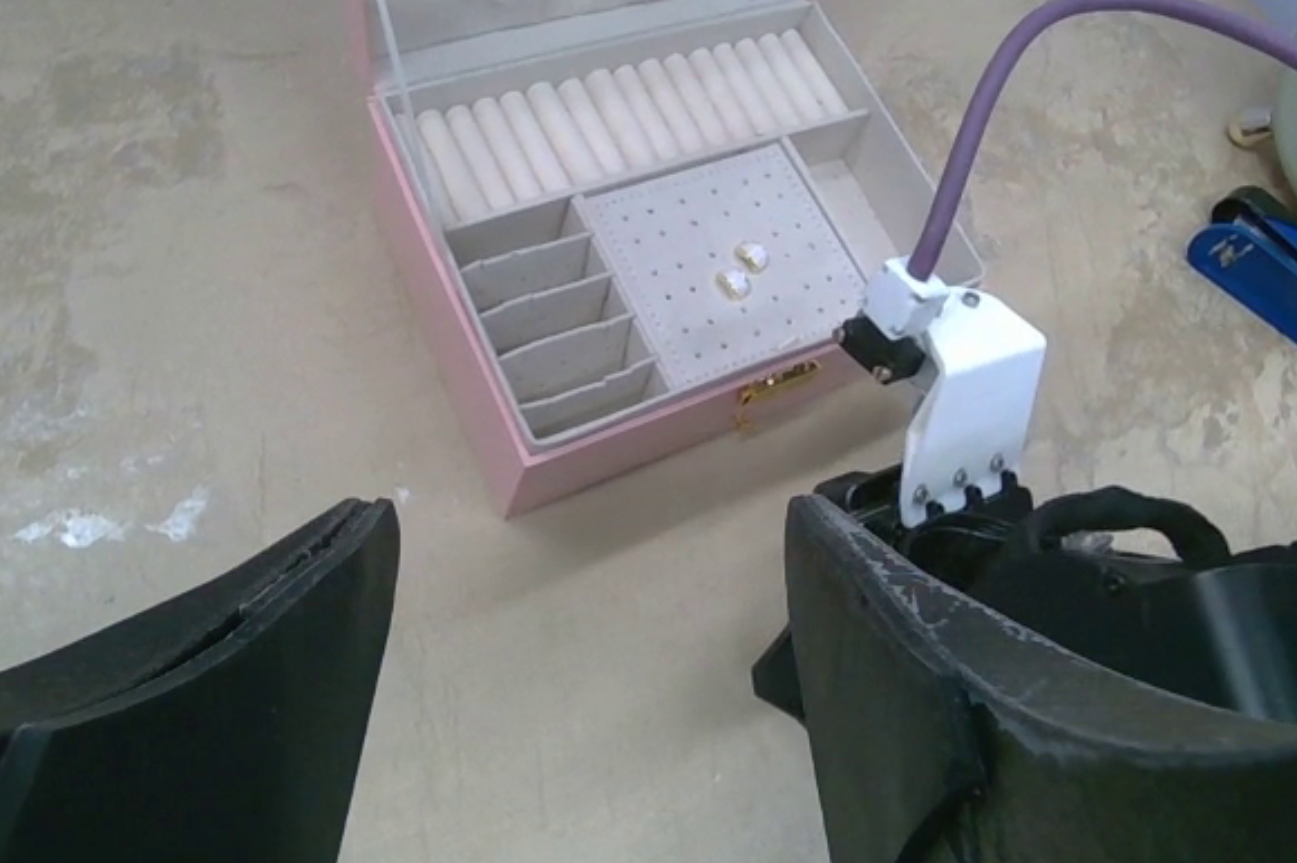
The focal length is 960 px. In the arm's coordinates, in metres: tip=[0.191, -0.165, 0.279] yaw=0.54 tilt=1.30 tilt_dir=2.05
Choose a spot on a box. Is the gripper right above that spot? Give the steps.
Box: at (654, 191)
Spot straight below the gripper: (473, 710)
Offset right in the picture ≈ 0.057 m
Offset up in the picture ≈ 0.206 m
Picture right, in the arm's axes = (cos(yaw), sin(yaw)) = (cos(0.54), sin(0.54)) = (0.858, 0.514)
Picture up, in the arm's axes = (-sin(yaw), cos(yaw)) = (-0.514, 0.858)
Move = offset right × picture right + offset up × picture up = 0.057 × (0.858, 0.514) + 0.206 × (-0.514, 0.858) = (-0.057, 0.206) m
New position = tip + move = (0.191, -0.165) + (-0.057, 0.206) = (0.134, 0.041) m
Length of the move = √((-0.057)² + 0.206²) = 0.214 m
Lined up (within 0.02 m)? 0.214 ≥ 0.02, so no
